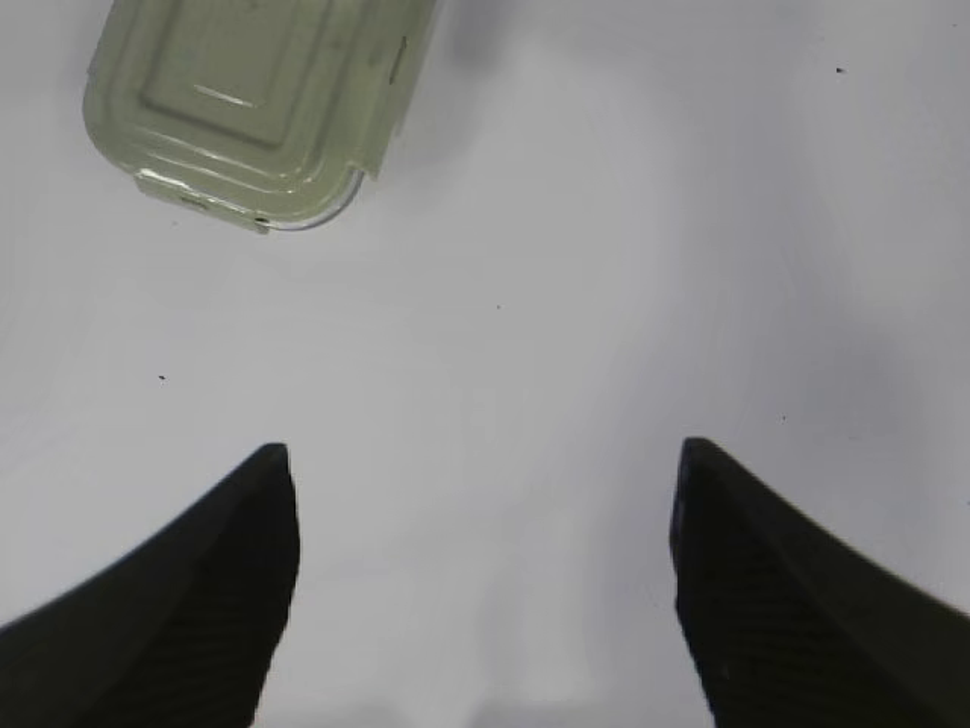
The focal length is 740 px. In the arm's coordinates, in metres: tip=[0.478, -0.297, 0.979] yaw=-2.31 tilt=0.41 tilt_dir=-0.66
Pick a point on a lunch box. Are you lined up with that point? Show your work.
Lunch box: at (250, 105)
Where the gripper would land: (489, 389)
Error right in the picture: about -0.082 m
Error up in the picture: about 0.104 m
Picture right, in the arm's axes = (cos(yaw), sin(yaw)) = (cos(-2.31), sin(-2.31)) = (-0.674, -0.739)
Picture up, in the arm's axes = (-sin(yaw), cos(yaw)) = (0.739, -0.674)
Move = error right * picture right + error up * picture up = -0.082 * (-0.674, -0.739) + 0.104 * (0.739, -0.674) = (0.132, -0.009) m
Target = tip + move = (0.478, -0.297) + (0.132, -0.009) = (0.610, -0.306) m
Distance to move = sqrt(0.132^2 + (-0.009)^2) = 0.132 m
Lined up (within 0.02 m)? 0.132 >= 0.02, so no
